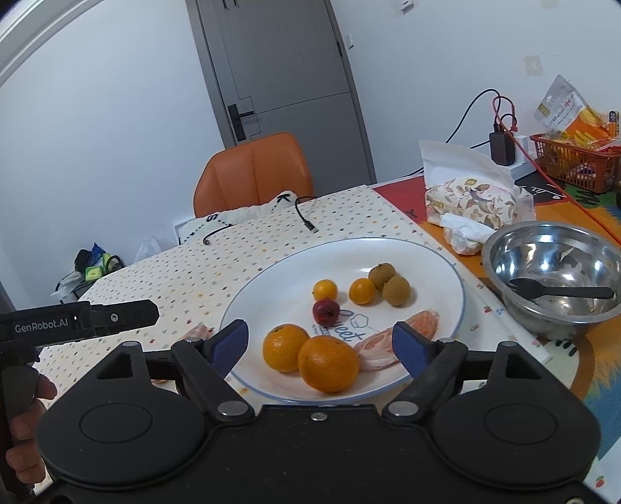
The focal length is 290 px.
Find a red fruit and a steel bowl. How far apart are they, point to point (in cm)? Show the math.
Red fruit: pixel (326, 310), depth ~ 25.0 cm
Steel bowl: pixel (557, 254), depth ~ 20.9 cm
Offset in the image plane ~ 22.8 cm
Depth offset = 25.0 - 20.9 = 4.1 cm
Distance = sqrt(offset in the image plane**2 + depth offset**2) = sqrt(22.8**2 + 4.1**2) = 23.2 cm
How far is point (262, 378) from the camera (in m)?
0.195
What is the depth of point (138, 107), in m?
1.393
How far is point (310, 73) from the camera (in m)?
1.550
